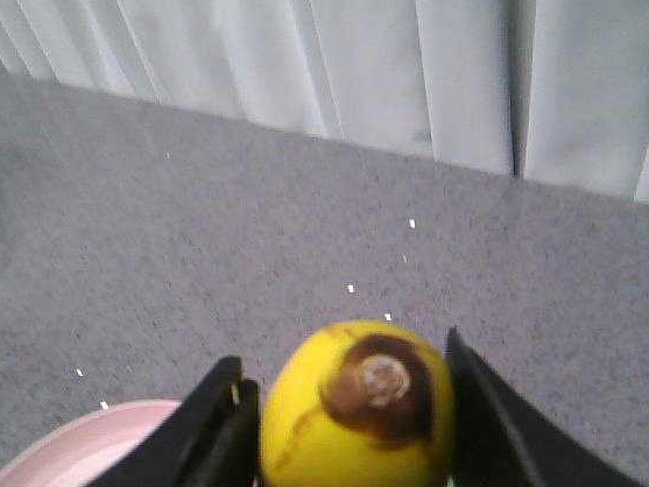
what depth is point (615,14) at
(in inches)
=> Approx. 16.6 in.
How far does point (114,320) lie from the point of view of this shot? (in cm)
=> Approx. 50.9 cm.
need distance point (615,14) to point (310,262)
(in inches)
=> Approx. 12.2 in.
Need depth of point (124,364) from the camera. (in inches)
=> Approx. 18.4 in.
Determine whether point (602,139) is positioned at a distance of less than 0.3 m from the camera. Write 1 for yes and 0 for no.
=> 0
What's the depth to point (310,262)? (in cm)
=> Approx. 51.9 cm.
